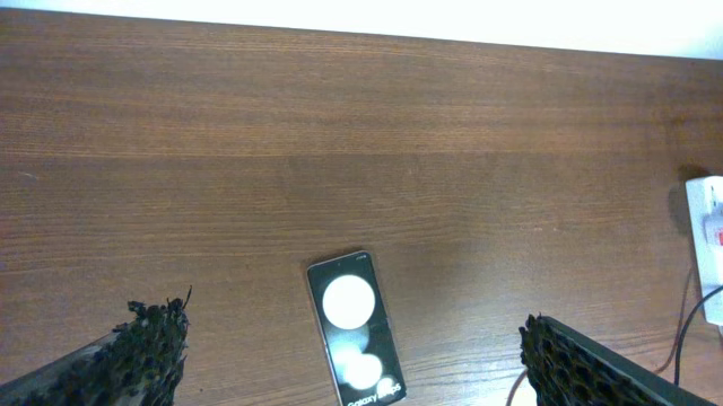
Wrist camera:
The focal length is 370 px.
(1) How far are the fingers' ends from the phone? Roughly is fine.
Solution: about 0.31 m
